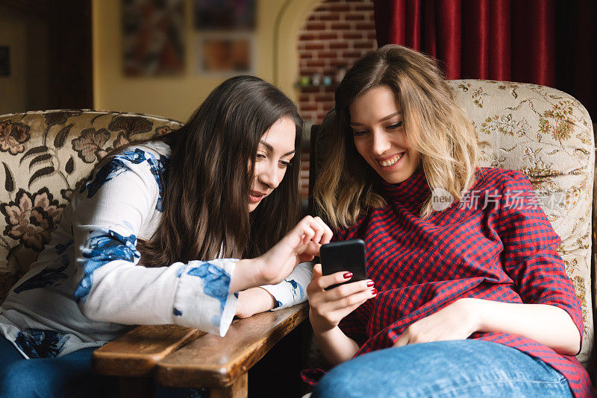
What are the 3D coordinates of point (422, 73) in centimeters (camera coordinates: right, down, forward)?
(30, -31, 139)

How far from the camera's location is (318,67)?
589cm

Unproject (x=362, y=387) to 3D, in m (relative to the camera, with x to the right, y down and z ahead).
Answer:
(0.10, 0.30, 0.90)

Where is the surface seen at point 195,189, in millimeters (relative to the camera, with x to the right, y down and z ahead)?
(-239, -22, 1325)

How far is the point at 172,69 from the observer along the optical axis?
18.9 ft

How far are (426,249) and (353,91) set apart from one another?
1.36 feet

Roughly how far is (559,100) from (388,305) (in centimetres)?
78

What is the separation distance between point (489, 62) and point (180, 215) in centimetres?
128

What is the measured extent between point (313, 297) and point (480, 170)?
550 millimetres

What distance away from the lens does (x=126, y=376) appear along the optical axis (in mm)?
926

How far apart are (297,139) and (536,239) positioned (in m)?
0.63

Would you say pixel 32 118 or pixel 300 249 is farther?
pixel 32 118

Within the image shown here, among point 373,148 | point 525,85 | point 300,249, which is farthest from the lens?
point 525,85

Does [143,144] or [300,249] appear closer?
[300,249]

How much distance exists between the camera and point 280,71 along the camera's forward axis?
577 cm

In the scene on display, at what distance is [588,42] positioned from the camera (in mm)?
1939

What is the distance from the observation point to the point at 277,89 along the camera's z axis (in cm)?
143

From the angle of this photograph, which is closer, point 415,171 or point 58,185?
point 415,171

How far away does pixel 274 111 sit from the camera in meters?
1.35

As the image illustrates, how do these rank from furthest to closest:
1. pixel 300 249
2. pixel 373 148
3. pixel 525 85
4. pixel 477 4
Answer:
pixel 477 4
pixel 525 85
pixel 373 148
pixel 300 249

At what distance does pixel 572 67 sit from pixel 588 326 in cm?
98

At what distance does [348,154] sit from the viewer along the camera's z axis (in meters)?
1.53

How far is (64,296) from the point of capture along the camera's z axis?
1284 mm
